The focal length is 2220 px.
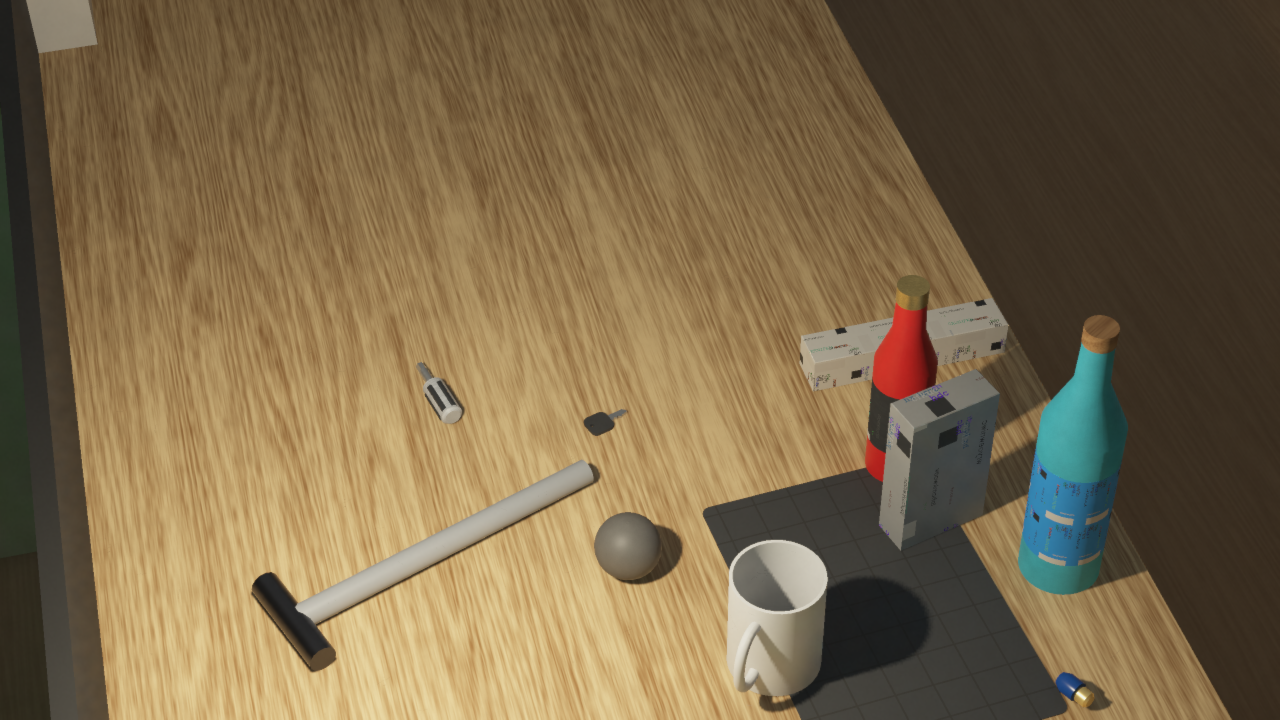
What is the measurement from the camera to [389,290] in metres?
2.372

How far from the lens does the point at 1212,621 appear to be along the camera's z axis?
314.2 centimetres

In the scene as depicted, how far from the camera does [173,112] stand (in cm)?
260.6

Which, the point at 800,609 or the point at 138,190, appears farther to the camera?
the point at 138,190

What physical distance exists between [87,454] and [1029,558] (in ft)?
3.029

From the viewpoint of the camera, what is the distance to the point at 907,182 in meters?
2.499

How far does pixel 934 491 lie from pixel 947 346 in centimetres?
24.8

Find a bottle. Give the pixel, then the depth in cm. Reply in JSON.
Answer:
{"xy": [899, 365], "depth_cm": 205.7}

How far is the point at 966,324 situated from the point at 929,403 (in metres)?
0.281

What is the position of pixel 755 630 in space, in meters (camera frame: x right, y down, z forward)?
(0.099, 0.232, 1.901)

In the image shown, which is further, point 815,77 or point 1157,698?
point 815,77

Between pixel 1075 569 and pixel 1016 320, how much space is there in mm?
1611

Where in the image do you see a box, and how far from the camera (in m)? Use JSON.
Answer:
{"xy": [860, 343], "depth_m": 2.246}

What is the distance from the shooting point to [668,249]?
2418mm

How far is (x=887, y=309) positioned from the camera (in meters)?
2.344

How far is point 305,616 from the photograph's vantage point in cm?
201.1

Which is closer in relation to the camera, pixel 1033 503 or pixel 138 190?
pixel 1033 503

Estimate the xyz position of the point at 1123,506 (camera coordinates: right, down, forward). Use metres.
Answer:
(0.720, 0.218, 3.305)

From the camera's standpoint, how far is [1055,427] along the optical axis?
1.935m
